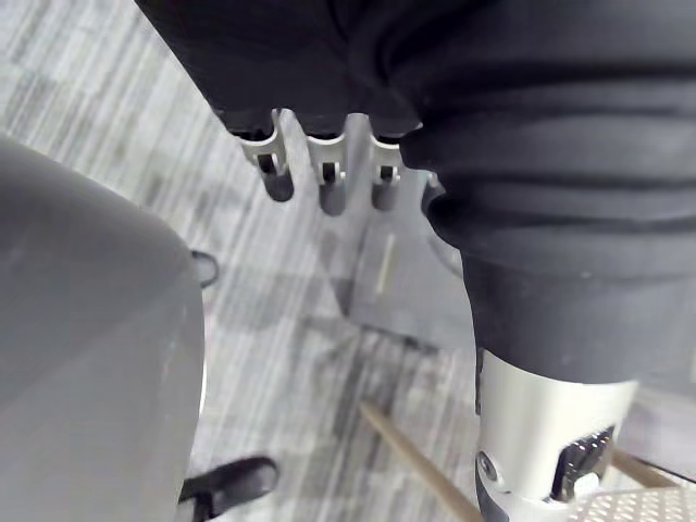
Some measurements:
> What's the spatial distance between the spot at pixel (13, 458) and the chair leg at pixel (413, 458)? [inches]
18.0 inches.
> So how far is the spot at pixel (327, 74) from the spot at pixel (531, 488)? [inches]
4.4 inches.
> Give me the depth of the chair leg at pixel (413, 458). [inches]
17.9 inches.
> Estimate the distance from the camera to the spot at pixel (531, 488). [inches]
3.3 inches.
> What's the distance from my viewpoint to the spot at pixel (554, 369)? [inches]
2.4 inches.
